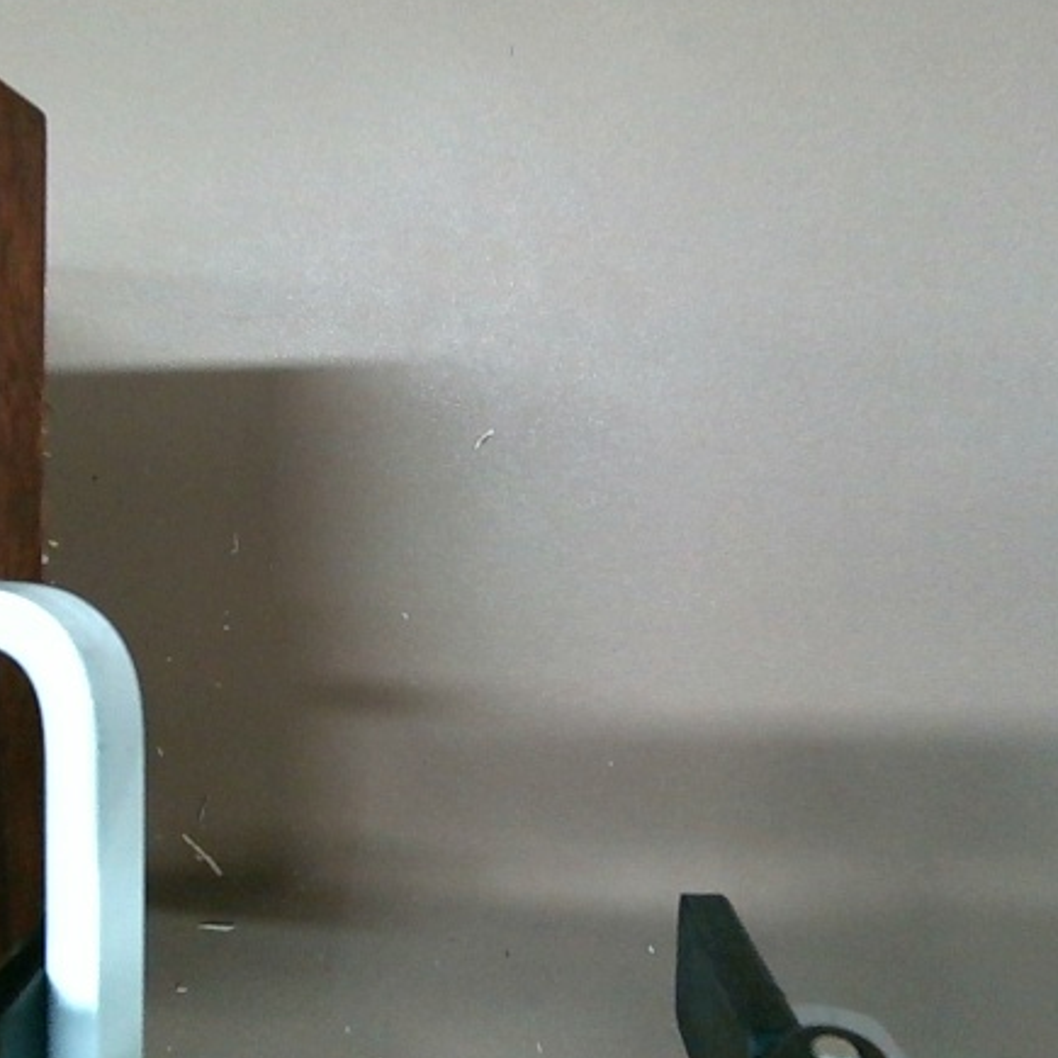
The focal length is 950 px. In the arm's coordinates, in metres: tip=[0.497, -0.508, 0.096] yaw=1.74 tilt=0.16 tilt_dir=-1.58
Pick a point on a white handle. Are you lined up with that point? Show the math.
White handle: at (59, 638)
Spot straight below the gripper: (489, 756)
Offset right in the picture ~ -0.034 m
Offset up in the picture ~ 0.056 m
Picture right, in the arm's axes = (cos(yaw), sin(yaw)) = (cos(1.74), sin(1.74)) = (-0.168, 0.986)
Picture up, in the arm's axes = (-sin(yaw), cos(yaw)) = (-0.986, -0.168)
Move = offset right * picture right + offset up * picture up = -0.034 * (-0.168, 0.986) + 0.056 * (-0.986, -0.168) = (-0.050, -0.043) m
Goal = tip + move = (0.497, -0.508) + (-0.050, -0.043) = (0.447, -0.551) m
Length of the move = sqrt((-0.050)**2 + (-0.043)**2) = 0.066 m
Lined up (within 0.02 m)? 0.066 >= 0.02, so no
